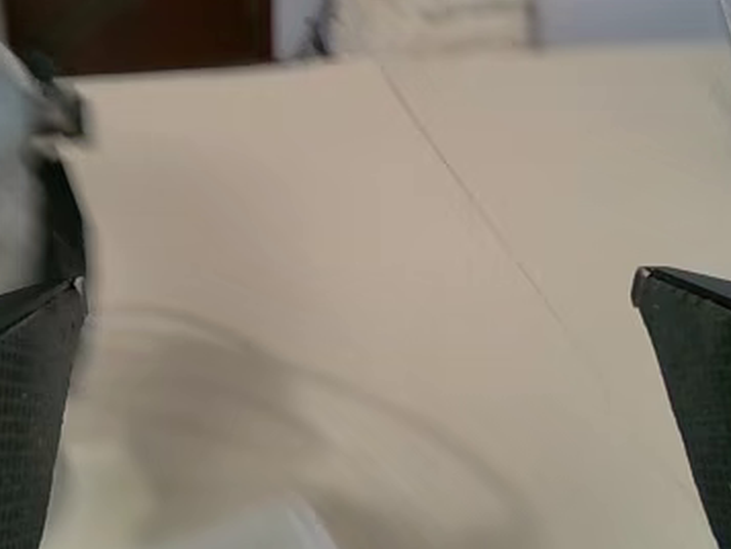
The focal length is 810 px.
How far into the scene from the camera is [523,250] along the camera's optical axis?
1.577 feet

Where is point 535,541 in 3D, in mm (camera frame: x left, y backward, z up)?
(-61, -306, -97)

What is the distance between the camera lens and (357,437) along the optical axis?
34.9cm

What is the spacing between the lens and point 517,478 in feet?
1.100

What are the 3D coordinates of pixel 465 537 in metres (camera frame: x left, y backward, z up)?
(-0.036, -0.307, -0.097)

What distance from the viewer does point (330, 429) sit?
353 mm

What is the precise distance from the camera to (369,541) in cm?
30.3

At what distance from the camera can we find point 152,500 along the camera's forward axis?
31.4 centimetres

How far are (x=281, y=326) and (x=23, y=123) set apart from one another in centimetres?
25.9

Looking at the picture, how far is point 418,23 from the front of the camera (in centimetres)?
102.2

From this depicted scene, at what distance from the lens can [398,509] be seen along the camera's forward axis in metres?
0.317

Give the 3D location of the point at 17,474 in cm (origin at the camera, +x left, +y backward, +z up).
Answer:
(3.3, -7.6, -1.9)

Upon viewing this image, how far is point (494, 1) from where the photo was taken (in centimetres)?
103.3
